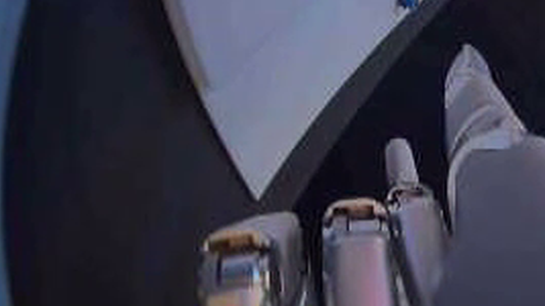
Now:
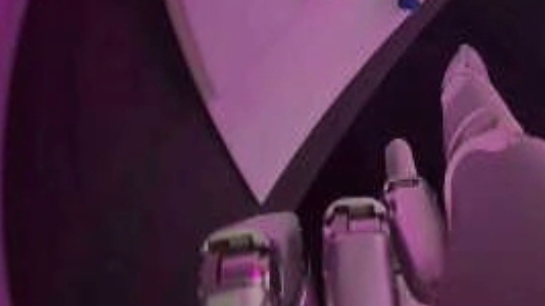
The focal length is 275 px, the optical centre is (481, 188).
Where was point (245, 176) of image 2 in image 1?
[242, 173]
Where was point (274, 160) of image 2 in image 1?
[271, 157]
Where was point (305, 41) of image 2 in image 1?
[302, 37]
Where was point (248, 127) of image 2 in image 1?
[243, 123]
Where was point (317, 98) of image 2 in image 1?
[314, 96]
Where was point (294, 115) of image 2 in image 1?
[291, 112]
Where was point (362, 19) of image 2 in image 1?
[360, 16]
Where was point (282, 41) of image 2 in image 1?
[279, 36]
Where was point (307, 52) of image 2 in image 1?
[304, 47]
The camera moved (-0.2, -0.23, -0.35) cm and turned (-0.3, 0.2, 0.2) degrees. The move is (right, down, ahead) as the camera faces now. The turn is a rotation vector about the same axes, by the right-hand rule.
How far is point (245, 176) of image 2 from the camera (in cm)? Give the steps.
Match in image 1: (242, 173)
Lens distortion: too large to triangulate
Estimated depth ≈ 15.9 cm
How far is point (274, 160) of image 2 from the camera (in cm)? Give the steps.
Match in image 1: (271, 157)
Lens distortion: too large to triangulate
Estimated depth ≈ 19.2 cm
